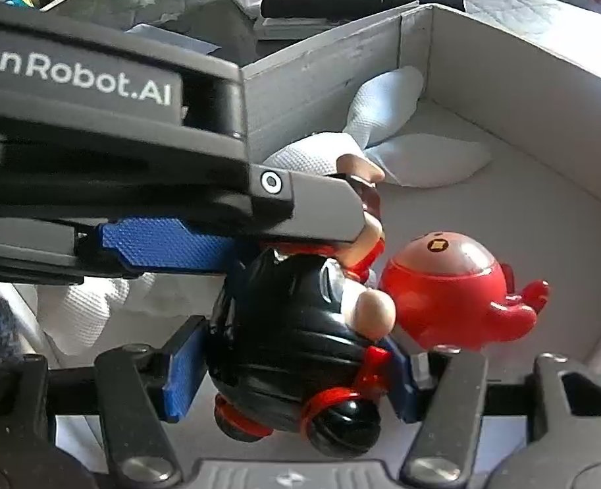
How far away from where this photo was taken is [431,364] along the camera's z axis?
0.101 metres

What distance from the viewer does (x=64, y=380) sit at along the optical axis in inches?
3.31

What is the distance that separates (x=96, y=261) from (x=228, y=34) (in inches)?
12.18

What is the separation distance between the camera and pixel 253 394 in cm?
11.7

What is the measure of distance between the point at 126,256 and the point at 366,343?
0.074 meters

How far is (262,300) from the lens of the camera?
12.1 cm

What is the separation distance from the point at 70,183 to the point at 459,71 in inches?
9.88

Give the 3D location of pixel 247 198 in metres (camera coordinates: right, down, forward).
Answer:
(-0.011, -0.009, 0.097)

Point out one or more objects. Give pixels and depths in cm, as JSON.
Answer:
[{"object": "cardboard box", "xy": [554, 121], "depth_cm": 23.3}, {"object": "red round toy", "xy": [449, 286], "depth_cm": 17.0}]

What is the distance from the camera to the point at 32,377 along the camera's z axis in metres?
0.080

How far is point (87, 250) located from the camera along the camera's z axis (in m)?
0.136

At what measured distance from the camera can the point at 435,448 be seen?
0.213 feet

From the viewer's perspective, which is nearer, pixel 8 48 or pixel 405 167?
pixel 8 48

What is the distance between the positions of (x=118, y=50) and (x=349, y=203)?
7.8 centimetres

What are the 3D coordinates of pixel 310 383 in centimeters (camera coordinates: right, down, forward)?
(0.2, 3.3, 11.2)

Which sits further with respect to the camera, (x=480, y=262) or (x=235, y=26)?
(x=235, y=26)

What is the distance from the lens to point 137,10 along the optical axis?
45.3 centimetres

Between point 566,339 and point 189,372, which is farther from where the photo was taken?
point 566,339
